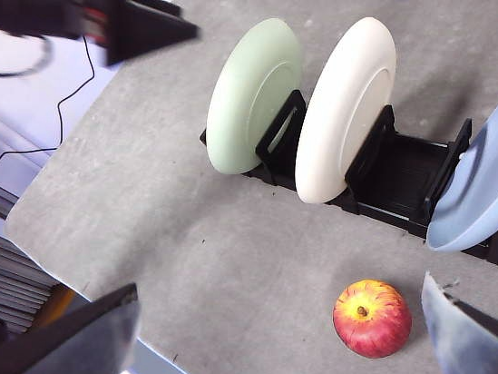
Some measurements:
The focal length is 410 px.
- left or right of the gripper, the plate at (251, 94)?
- Left
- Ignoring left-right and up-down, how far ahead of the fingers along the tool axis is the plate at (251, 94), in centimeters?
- Approximately 35.1 cm
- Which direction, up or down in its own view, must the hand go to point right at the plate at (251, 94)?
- Up
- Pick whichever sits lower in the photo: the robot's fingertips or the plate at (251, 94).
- The robot's fingertips
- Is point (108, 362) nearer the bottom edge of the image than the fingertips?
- Yes
